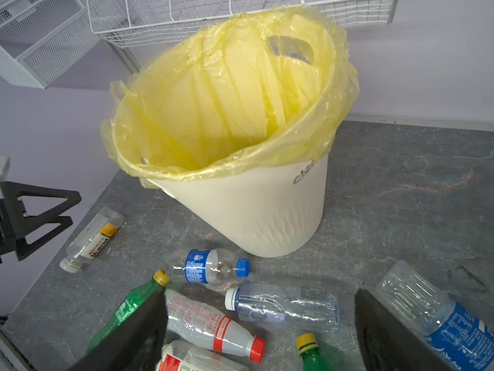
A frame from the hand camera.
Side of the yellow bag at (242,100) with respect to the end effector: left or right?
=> left
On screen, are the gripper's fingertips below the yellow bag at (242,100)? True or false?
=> true
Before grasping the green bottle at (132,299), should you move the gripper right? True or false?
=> false
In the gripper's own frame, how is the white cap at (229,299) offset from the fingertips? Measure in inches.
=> left by 1.9 in, down by 9.7 in, forward by 7.1 in
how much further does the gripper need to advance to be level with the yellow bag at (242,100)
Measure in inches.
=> 14.4 in
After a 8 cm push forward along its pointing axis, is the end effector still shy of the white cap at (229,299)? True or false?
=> true
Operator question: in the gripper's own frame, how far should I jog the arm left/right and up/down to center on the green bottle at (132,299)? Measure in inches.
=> left by 9.0 in, down by 10.8 in
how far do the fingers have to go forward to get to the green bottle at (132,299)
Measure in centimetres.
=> 20.1 cm
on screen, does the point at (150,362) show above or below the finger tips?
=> below
